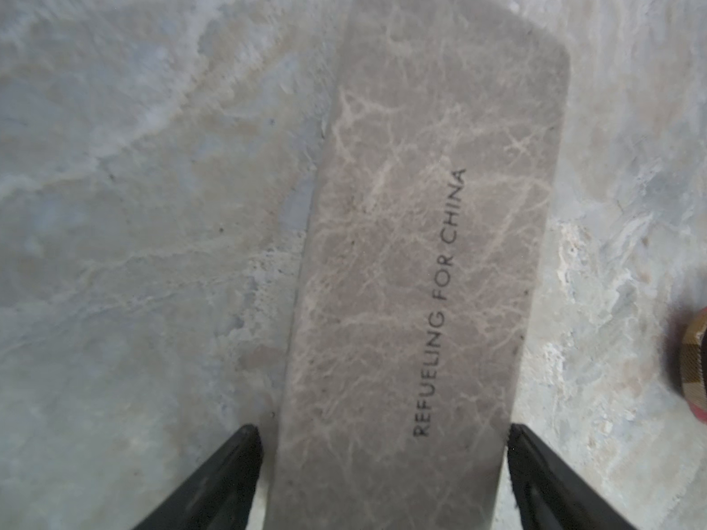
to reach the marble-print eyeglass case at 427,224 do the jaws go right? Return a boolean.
true
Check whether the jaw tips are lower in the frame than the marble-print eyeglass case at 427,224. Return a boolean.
true
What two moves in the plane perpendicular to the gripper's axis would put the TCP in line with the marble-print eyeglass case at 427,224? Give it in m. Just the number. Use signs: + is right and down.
0.011, -0.061
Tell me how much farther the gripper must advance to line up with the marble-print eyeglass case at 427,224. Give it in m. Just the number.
0.013
